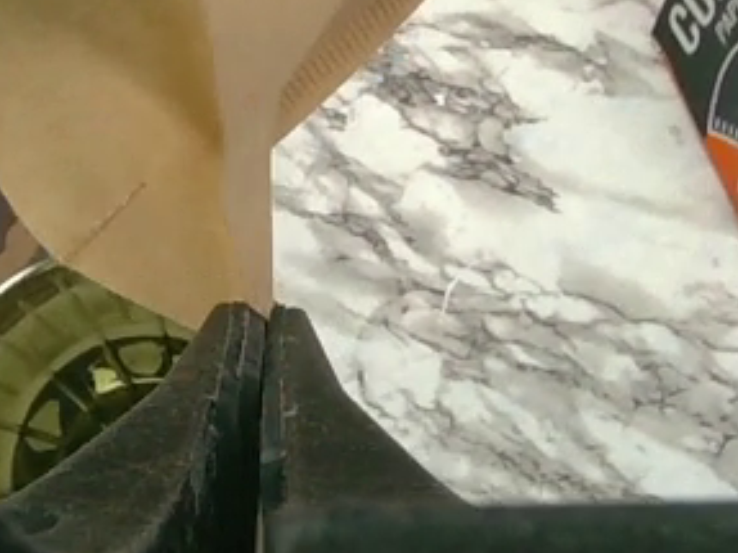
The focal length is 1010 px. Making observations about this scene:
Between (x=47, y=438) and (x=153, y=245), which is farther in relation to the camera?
(x=47, y=438)

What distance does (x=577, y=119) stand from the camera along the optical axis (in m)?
0.554

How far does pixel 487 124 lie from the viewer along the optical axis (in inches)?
21.76

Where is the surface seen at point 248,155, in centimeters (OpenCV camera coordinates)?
(-2.1, -2.1, 17.2)

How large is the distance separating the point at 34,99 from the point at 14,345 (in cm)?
12.7

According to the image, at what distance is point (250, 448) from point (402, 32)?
0.511 meters

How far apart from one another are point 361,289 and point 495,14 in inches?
7.66

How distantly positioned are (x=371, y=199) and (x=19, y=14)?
0.365 m

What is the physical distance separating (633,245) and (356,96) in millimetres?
170

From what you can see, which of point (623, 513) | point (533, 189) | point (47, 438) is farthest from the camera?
point (533, 189)

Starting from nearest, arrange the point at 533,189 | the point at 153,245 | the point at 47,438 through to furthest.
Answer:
the point at 153,245, the point at 47,438, the point at 533,189

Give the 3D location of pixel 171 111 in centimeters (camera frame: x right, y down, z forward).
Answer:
(-3.5, -2.9, 17.4)

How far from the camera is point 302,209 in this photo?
0.530m

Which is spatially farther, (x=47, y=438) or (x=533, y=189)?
(x=533, y=189)

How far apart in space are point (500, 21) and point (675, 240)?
0.165 m

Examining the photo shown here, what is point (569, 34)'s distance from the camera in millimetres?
580

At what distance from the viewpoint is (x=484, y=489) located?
46.5 cm

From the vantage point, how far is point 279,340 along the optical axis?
0.415ft

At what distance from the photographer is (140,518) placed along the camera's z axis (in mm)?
74

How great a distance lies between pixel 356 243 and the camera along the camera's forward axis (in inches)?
20.51

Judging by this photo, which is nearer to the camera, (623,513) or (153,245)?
(623,513)

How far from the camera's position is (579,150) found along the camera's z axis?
545 millimetres

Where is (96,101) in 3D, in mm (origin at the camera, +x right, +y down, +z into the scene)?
(-48, -31, 174)
